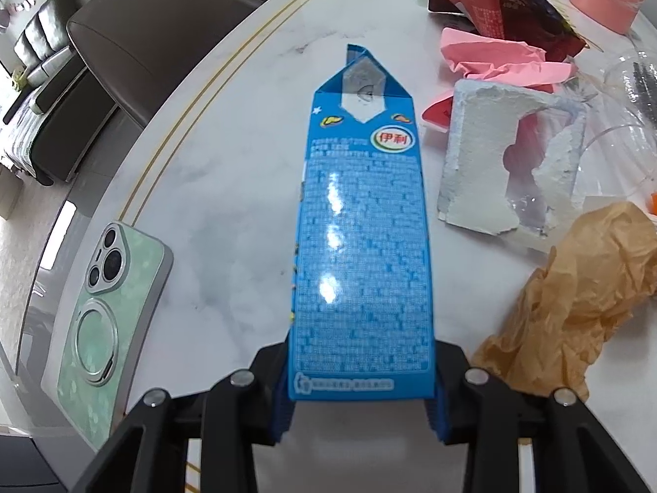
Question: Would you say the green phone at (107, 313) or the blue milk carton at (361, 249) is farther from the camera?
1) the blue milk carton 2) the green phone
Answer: 2

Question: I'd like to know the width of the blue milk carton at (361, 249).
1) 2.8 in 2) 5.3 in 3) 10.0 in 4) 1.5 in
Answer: 4

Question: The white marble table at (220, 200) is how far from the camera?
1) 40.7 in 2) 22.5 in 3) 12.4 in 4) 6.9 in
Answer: 4

